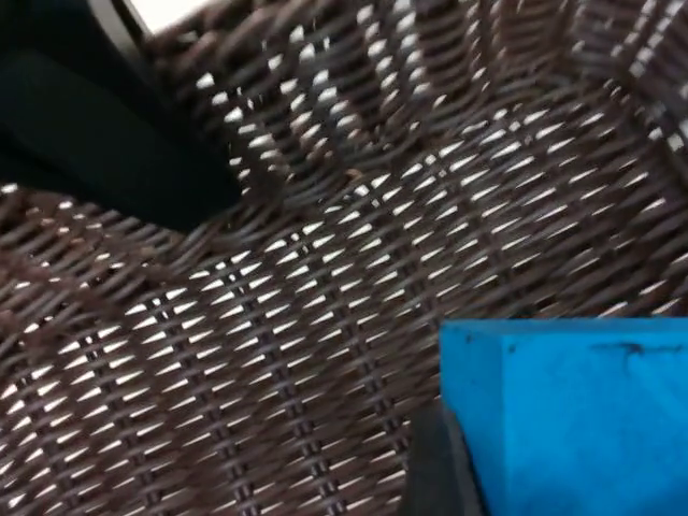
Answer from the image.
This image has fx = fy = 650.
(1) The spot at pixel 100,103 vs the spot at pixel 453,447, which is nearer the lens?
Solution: The spot at pixel 453,447
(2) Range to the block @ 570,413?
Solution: 0.082 m
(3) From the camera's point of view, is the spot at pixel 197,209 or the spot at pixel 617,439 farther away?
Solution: The spot at pixel 197,209
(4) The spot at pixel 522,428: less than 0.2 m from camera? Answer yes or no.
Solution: Yes
